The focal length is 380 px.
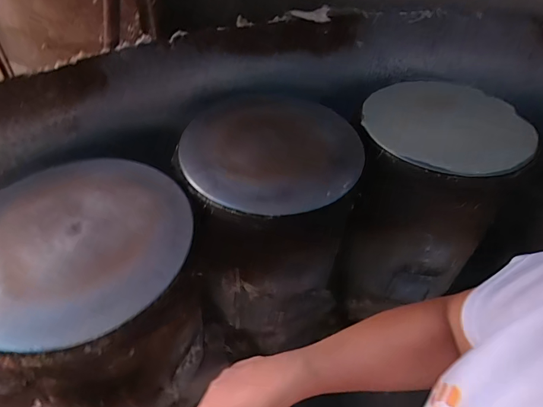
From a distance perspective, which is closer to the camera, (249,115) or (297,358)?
(297,358)

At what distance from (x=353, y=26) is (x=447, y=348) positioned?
86.2cm

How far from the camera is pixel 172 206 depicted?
2.213 ft

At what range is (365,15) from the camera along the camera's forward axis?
3.208ft

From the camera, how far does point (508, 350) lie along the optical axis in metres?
0.253

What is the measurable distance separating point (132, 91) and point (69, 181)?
29.1 centimetres

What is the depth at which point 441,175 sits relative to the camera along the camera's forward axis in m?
0.766

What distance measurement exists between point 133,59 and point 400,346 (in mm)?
773

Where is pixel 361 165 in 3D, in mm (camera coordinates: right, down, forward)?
(180, -76, 755)

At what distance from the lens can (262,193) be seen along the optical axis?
27.47 inches

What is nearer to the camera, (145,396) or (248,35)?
(145,396)

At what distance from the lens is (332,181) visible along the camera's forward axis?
28.37 inches

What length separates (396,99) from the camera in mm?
934

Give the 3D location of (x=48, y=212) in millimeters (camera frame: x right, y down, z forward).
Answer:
(-378, 14, 627)

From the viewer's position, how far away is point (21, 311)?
0.514 m

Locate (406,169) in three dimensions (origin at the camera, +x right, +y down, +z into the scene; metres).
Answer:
(0.281, -0.070, 0.788)

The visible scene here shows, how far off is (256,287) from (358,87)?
2.072 ft

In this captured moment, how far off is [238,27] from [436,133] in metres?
0.529

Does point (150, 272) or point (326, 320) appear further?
point (326, 320)

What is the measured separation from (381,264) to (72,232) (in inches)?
28.61

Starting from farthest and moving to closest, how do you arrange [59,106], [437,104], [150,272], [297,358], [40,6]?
[40,6]
[437,104]
[59,106]
[150,272]
[297,358]

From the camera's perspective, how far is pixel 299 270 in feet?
2.863

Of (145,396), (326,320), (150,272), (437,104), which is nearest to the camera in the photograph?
(150,272)
